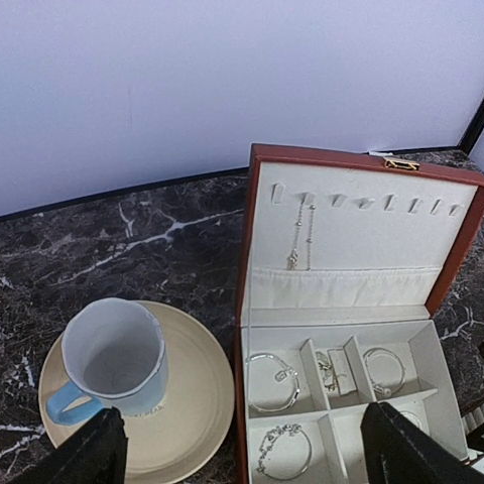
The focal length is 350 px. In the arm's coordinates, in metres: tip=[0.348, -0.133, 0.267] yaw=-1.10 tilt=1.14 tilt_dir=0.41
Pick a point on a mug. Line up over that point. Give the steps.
Mug: pixel (115, 357)
Going straight down, the gripper lands at: (211, 472)
Offset right in the image: about -0.096 m
Offset up in the image: about 0.100 m
Image right, in the arm's axes = (cos(yaw), sin(yaw)) = (cos(-1.10), sin(-1.10)) = (0.454, -0.891)
Image up, in the arm's axes = (-sin(yaw), cos(yaw)) = (0.891, 0.454)
Move = offset right * image right + offset up * image up = -0.096 * (0.454, -0.891) + 0.100 * (0.891, 0.454) = (0.046, 0.131) m
Goal = tip + move = (0.348, -0.133) + (0.046, 0.131) = (0.394, -0.002) m
Distance to move = sqrt(0.046^2 + 0.131^2) = 0.139 m
Lined up before moving (within 0.02 m)? 0.139 >= 0.02, so no
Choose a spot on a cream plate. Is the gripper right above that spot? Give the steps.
Cream plate: pixel (172, 441)
Going straight down, the gripper lands at: (211, 472)
Offset right in the image: about -0.038 m
Offset up in the image: about 0.031 m
Image right, in the arm's axes = (cos(yaw), sin(yaw)) = (cos(-1.10), sin(-1.10)) = (0.454, -0.891)
Image up, in the arm's axes = (-sin(yaw), cos(yaw)) = (0.891, 0.454)
Move = offset right * image right + offset up * image up = -0.038 * (0.454, -0.891) + 0.031 * (0.891, 0.454) = (0.010, 0.048) m
Goal = tip + move = (0.348, -0.133) + (0.010, 0.048) = (0.358, -0.085) m
Distance to move = sqrt(0.010^2 + 0.048^2) = 0.049 m
Lined up (within 0.02 m)? 0.049 >= 0.02, so no
